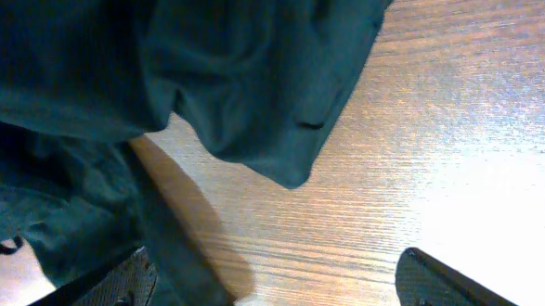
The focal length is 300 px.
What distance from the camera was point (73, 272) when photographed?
0.32 m

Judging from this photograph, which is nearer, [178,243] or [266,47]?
[266,47]

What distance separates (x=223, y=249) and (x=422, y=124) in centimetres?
19.5

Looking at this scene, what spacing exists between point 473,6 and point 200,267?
27.8 centimetres

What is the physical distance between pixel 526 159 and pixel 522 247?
0.201 feet

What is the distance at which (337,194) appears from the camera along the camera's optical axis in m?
0.22

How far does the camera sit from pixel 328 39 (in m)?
0.17

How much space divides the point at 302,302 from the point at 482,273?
142 mm

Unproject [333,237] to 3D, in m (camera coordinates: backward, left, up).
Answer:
(-0.236, -0.048, -0.067)

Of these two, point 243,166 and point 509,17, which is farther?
point 243,166

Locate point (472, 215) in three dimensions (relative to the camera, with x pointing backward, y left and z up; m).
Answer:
(-0.200, -0.134, -0.042)

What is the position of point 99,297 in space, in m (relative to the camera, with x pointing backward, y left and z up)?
(-0.068, 0.039, -0.033)

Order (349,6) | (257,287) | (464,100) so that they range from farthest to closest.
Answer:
(257,287) → (464,100) → (349,6)

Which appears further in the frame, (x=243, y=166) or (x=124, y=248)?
(x=124, y=248)

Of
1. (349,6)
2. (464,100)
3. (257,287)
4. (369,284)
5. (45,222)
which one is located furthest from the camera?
(45,222)

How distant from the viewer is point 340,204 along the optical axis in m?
0.23

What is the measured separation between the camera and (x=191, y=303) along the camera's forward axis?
0.848ft

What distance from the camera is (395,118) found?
19.6 centimetres

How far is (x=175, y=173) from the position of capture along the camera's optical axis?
0.26m

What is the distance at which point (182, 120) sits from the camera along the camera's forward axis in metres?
0.24

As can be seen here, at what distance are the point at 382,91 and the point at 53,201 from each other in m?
0.31

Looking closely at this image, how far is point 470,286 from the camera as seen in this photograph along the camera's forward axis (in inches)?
2.60

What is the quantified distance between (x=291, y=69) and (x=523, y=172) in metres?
0.16
